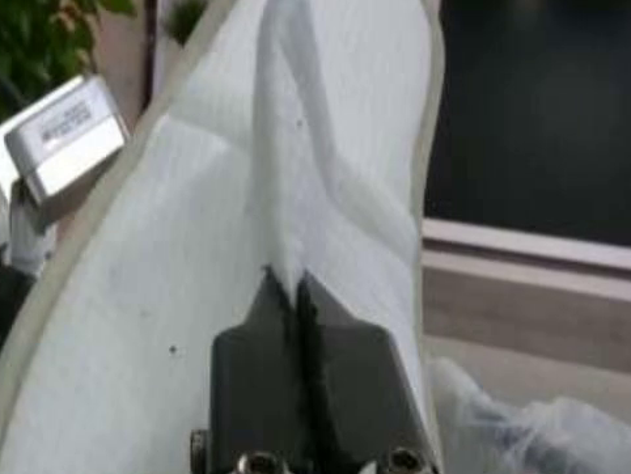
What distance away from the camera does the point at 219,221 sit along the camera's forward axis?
159mm

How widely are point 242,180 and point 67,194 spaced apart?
7.4 cm

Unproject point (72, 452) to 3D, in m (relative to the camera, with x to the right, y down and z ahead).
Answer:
(-0.048, 0.032, 0.120)

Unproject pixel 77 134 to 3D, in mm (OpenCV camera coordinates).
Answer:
(-79, -26, 208)

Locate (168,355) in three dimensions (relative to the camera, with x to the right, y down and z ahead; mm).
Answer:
(-33, 20, 138)

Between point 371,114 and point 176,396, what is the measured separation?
9.5 cm

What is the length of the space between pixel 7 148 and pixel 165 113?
0.198 ft

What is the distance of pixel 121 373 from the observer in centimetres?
13.2

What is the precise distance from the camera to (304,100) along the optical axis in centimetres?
17.2

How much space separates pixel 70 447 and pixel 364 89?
121mm

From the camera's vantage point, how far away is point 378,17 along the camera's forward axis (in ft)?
0.727

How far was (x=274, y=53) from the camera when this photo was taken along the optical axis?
170 millimetres

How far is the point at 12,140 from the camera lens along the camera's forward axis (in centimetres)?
19.5

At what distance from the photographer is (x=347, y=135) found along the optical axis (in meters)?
0.188

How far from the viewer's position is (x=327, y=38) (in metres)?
0.204

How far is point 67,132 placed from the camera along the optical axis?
0.206 meters
